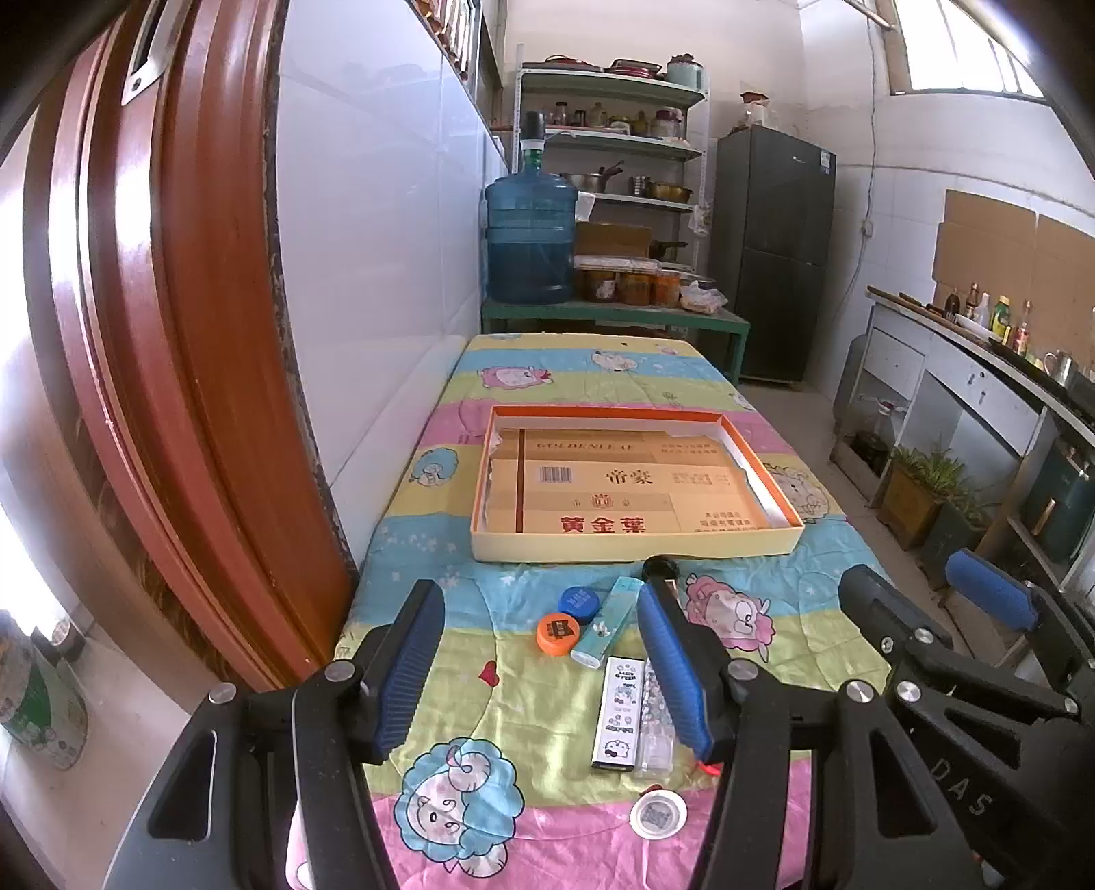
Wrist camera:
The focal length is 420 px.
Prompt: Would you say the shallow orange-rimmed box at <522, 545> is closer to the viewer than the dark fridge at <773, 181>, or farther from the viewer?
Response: closer

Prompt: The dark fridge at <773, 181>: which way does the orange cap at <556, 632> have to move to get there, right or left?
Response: right

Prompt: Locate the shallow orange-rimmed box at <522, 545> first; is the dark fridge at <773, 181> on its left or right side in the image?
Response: right

